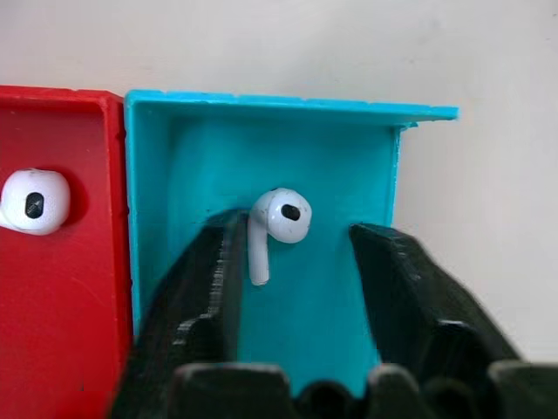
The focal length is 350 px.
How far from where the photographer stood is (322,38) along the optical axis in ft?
0.36

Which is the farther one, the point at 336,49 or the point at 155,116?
the point at 336,49

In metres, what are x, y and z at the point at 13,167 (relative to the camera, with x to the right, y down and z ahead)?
(-0.077, -0.012, 0.100)

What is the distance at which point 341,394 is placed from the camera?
0.201 ft

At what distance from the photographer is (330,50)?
0.363 feet

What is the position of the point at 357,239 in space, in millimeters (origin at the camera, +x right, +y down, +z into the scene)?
(23, 9, 95)

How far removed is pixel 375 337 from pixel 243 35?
0.10 meters

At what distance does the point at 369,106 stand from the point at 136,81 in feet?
0.24

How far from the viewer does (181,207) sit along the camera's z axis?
10.5cm

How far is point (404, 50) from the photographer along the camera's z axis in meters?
0.11

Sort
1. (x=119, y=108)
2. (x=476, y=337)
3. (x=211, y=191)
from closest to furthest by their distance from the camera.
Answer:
(x=476, y=337), (x=119, y=108), (x=211, y=191)

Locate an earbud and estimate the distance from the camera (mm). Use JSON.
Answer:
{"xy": [277, 223], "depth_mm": 98}

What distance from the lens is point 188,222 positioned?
0.11 m

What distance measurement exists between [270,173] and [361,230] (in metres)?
0.03

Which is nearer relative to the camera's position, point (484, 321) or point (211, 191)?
point (484, 321)

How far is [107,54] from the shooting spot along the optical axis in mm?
103

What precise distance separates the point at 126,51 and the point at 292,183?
0.212ft

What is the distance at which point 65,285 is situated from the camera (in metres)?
0.11
